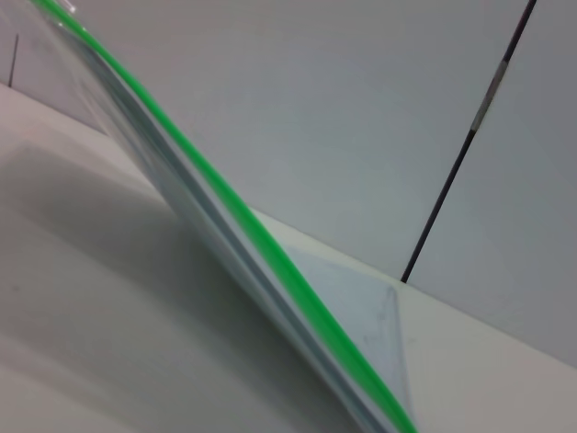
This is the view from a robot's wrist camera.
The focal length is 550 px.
[request] distance camera the bag at <371, 328>
A: 35 cm
B: 23 cm
C: 51 cm
D: 76 cm
[reply] A: 35 cm
[request] Roughly how far is the bag at <371, 328> from the spot at <396, 207> in the actual scene?
A: 21 cm
B: 3 cm
C: 6 cm
D: 11 cm
[reply] D: 11 cm
[request] What's the camera-distance offset of the spot at <321, 216> beyond the spot at <20, 320>?
A: 20 cm
B: 30 cm
C: 43 cm
[reply] A: 20 cm
